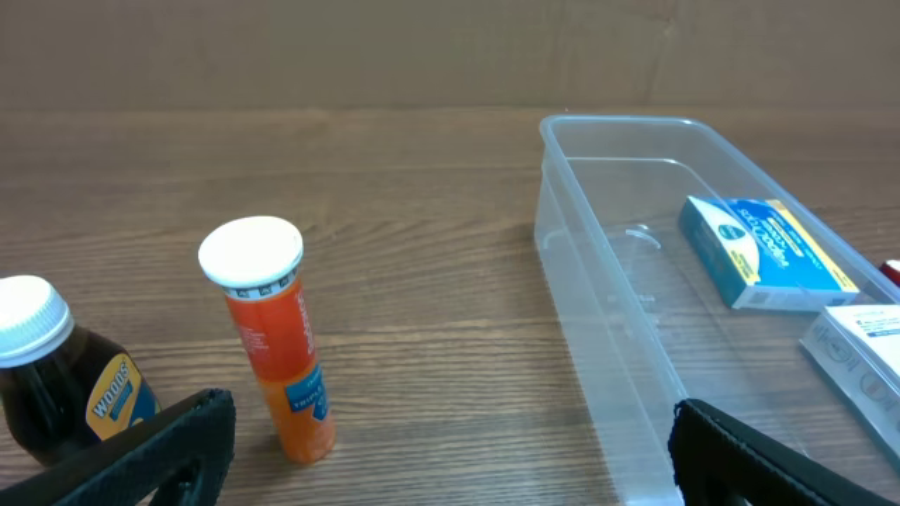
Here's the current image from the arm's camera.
Side offset from my fingertips to the small dark bottle?
(A) left 14.8 cm
(B) right 14.8 cm
A
Left or right of the gripper: the white cap at pixel (35, 316)?
(A) right
(B) left
B
The small dark bottle — depth?
(A) 136.0 cm
(B) 17.9 cm
(C) 69.2 cm
(D) 35.2 cm
B
What distance along the pointing axis separates the jaws from the white cap at pixel (35, 316)?
(A) 14.7 cm
(B) 22.3 cm
(C) 9.7 cm
(D) 6.4 cm
D
